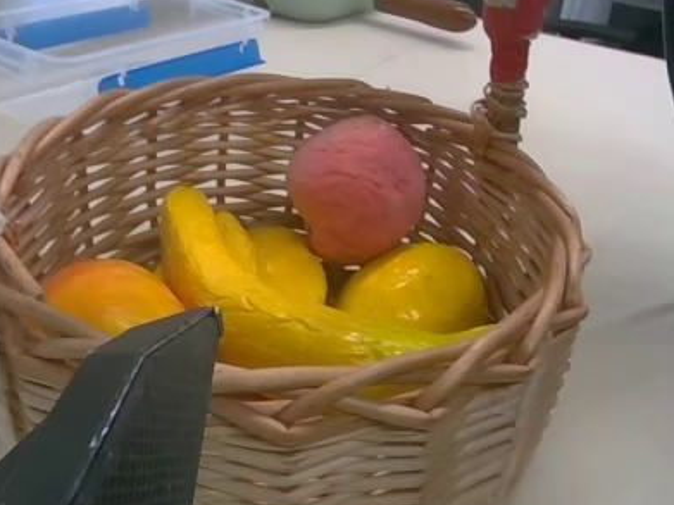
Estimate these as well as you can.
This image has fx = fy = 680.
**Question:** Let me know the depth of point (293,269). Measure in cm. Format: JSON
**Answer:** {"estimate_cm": 28.4}

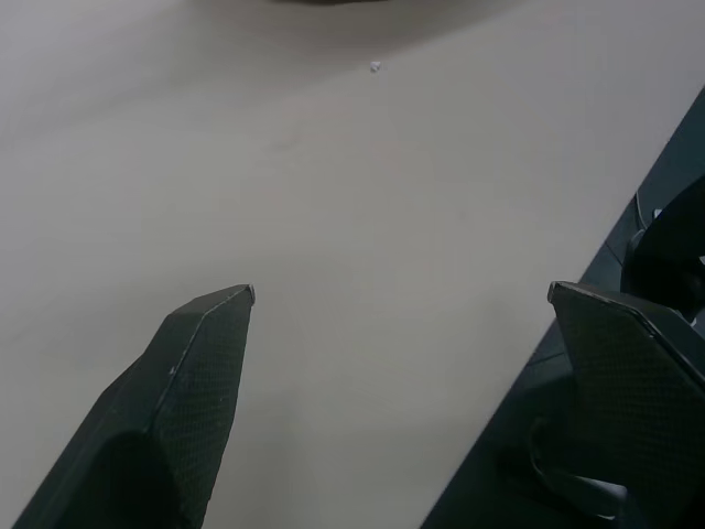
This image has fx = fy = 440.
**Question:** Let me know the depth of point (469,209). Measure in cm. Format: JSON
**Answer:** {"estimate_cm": 14.4}

